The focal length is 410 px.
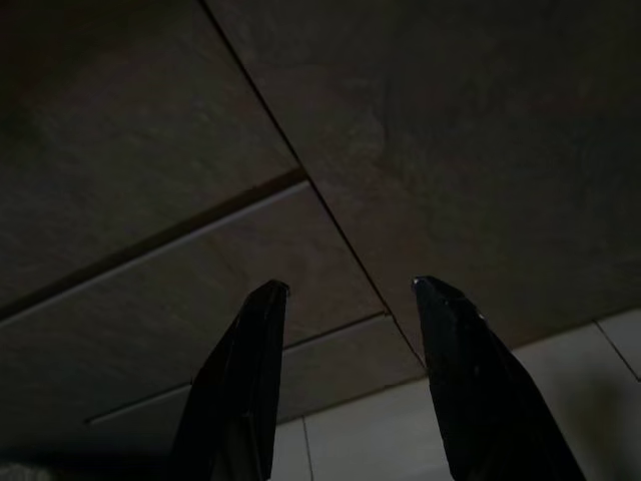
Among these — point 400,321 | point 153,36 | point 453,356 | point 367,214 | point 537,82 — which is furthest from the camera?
point 400,321

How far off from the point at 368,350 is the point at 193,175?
1.418ft

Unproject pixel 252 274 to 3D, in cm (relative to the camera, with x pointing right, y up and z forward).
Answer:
(-7.8, -3.9, 45.5)

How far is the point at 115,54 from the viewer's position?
0.257 m

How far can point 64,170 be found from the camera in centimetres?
31.6

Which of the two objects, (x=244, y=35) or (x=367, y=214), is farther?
(x=367, y=214)

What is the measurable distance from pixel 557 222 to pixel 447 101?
9.82 inches

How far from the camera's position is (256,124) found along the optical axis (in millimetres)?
314

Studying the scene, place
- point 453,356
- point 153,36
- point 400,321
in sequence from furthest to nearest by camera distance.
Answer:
1. point 400,321
2. point 153,36
3. point 453,356

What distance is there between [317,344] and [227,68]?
1.435ft

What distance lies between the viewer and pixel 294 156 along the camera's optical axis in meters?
0.346

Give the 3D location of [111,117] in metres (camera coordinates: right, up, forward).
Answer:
(-0.150, 0.086, 0.289)

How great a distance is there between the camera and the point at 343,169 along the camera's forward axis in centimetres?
36.3

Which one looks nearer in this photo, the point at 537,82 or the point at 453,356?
the point at 453,356

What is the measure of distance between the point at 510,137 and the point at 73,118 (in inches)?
13.91

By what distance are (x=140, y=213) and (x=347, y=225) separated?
0.644ft

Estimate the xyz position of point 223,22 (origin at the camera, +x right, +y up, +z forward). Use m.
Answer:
(-0.062, 0.135, 0.254)

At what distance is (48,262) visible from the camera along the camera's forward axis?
0.388 meters

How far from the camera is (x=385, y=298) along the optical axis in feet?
1.778

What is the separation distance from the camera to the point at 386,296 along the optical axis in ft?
1.766

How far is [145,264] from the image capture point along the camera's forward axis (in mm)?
413

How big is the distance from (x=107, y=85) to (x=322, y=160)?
0.551 feet

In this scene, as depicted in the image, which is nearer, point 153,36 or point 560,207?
point 153,36
